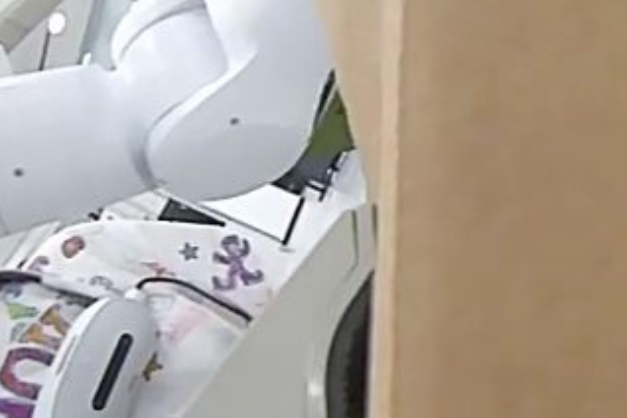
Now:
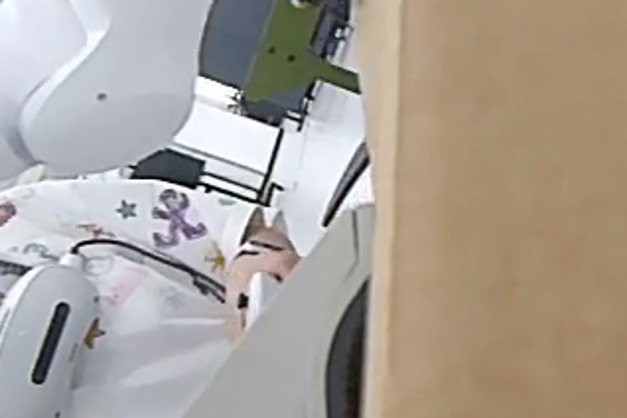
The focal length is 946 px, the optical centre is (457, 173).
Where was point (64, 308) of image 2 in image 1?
[126, 340]
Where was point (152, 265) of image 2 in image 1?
[210, 306]
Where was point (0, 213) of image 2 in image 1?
[70, 246]
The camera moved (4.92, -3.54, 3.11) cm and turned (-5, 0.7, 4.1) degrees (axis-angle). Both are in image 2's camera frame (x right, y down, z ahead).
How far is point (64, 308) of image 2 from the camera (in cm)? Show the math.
Same point in image 1: (126, 340)
Lens distortion: too large to triangulate
Depth ≈ 79.1 cm
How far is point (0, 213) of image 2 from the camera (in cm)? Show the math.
Same point in image 1: (70, 246)
Lens distortion: too large to triangulate
Depth ≈ 86.9 cm
